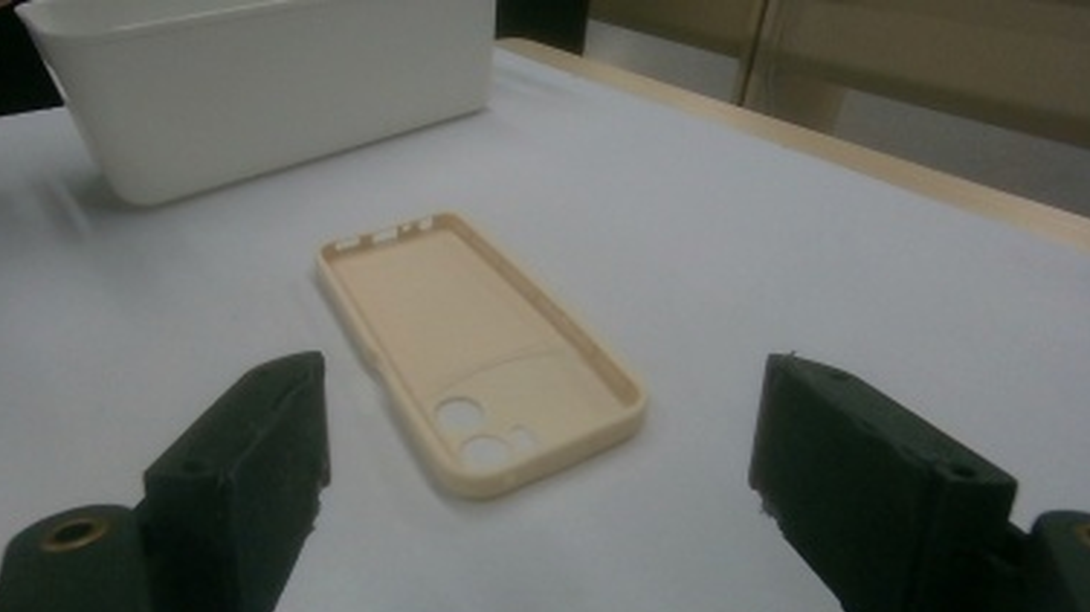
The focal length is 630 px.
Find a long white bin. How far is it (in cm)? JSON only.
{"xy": [221, 91], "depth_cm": 34.2}
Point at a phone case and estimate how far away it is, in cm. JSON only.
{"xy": [517, 395], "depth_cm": 24.2}
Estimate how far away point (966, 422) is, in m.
0.228
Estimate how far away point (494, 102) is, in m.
0.470
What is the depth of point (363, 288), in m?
0.296
